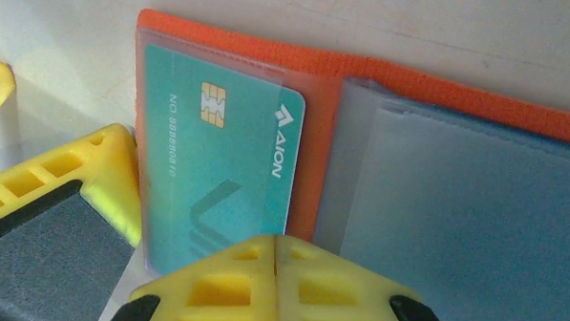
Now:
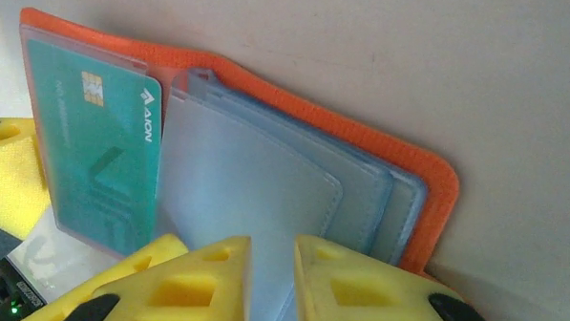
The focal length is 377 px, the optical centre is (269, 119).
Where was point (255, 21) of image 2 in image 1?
[425, 4]
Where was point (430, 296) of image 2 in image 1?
on the gripper
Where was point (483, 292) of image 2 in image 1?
out of view
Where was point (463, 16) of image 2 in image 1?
out of view
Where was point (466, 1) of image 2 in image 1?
out of view
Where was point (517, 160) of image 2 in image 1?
out of view
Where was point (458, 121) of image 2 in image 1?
out of view
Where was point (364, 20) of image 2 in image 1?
out of view
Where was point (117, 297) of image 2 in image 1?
on the gripper
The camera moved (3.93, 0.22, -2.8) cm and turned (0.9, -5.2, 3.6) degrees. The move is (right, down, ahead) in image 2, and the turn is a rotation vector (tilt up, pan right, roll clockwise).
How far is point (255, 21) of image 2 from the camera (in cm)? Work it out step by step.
Match in image 1: (425, 4)
Lens distortion: small
With the camera's turn undone = (425, 4) rotated by (-0.9, 5.2, -3.6) degrees = (458, -5)
Disparity in x = 458 - 255 = 203 px
Pixels from centre = 458 - 269 = 189 px
Depth = (focal length × move right - pixels from centre × move ahead) / disparity = (377 × 3.93 - 189 × (-2.8)) / 203 = (1481.61 - (-529.2)) / 203 = 2010.81 / 203 = 9.9 cm
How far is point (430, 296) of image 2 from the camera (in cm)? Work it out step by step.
Match in image 1: it moves with the camera, so can't triangulate
Estimated depth ≈ 6.3 cm
